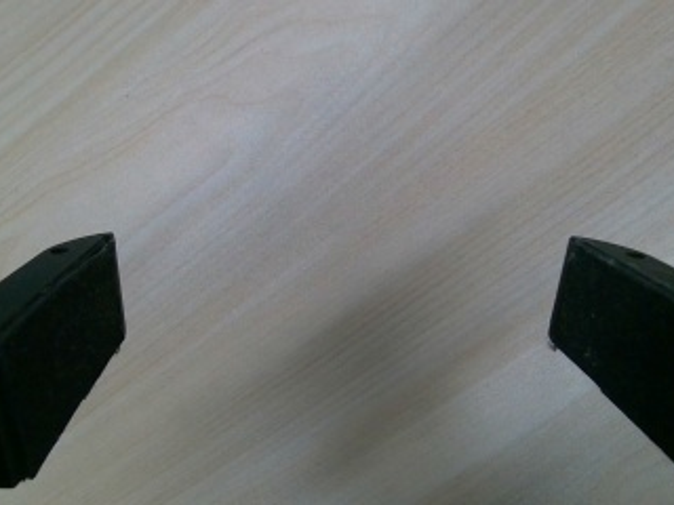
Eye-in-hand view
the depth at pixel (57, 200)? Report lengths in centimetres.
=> Close to 16.0 centimetres.
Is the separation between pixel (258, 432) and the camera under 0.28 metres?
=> yes
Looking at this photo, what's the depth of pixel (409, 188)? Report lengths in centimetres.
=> That's 14.6 centimetres.
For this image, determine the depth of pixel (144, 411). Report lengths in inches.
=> I'd estimate 6.0 inches.
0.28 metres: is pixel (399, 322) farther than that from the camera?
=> no
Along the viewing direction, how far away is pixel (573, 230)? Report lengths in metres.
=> 0.140 metres from the camera.
